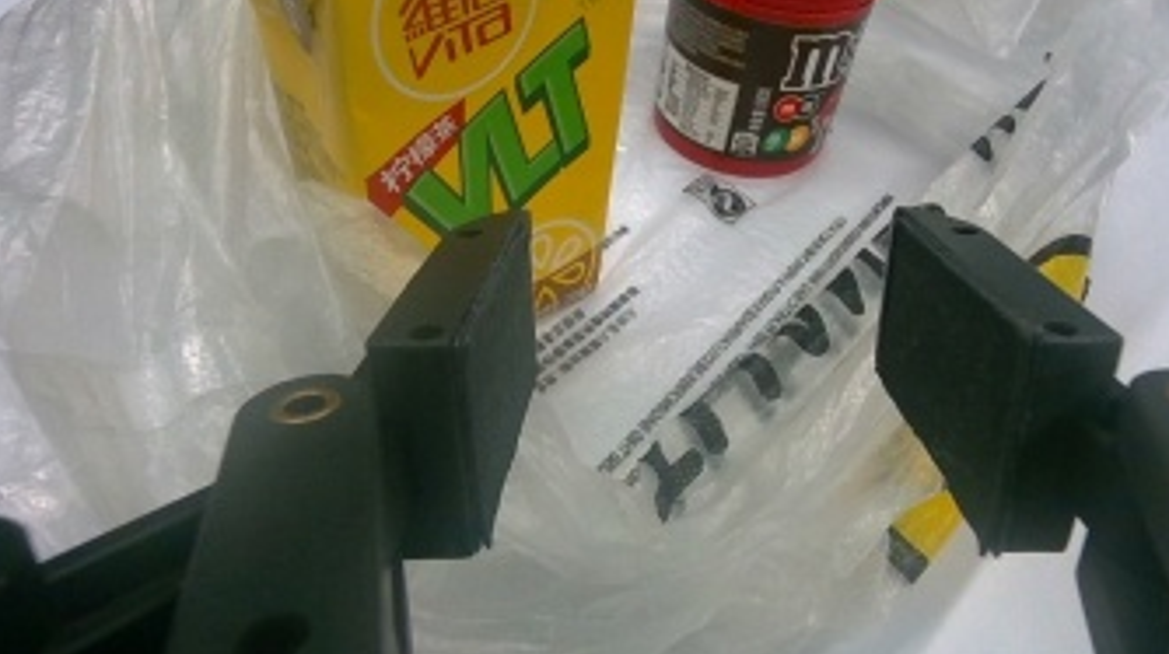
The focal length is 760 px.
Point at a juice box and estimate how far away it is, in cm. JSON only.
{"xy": [446, 64], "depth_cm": 13.7}
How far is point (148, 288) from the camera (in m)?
0.105
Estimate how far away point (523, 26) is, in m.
0.144
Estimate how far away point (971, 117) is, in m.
0.282
